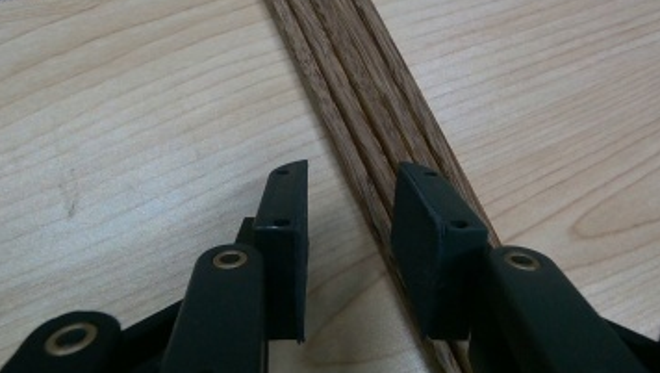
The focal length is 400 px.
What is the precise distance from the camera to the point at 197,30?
0.448 feet

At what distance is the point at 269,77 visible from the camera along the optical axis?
133 millimetres

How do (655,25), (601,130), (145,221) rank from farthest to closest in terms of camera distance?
(655,25), (601,130), (145,221)

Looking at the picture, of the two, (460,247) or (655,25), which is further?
(655,25)

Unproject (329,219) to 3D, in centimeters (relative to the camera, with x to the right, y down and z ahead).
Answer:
(0.0, 1.0, 11.8)

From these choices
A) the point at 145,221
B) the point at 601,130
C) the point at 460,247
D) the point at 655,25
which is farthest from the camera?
the point at 655,25

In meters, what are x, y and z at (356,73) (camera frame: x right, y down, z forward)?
(0.009, -0.037, 0.131)

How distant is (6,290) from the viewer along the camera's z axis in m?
0.10

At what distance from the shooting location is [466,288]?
7.7 centimetres

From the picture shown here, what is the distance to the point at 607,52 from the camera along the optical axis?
157 millimetres

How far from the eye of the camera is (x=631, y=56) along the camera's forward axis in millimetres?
158

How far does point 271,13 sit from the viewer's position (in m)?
0.14

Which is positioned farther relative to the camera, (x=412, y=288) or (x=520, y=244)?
(x=520, y=244)

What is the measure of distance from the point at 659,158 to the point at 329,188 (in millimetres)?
116

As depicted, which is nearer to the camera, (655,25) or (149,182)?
(149,182)

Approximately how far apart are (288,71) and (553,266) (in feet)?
0.32

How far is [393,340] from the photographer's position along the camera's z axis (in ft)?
0.36

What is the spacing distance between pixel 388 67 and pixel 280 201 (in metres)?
0.07

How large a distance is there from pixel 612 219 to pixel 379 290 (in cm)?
8.0

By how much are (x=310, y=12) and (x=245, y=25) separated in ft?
0.08

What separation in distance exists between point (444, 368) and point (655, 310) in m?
0.07

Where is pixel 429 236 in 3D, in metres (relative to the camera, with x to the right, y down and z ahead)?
(0.019, 0.009, 0.077)

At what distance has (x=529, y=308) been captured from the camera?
0.06 m
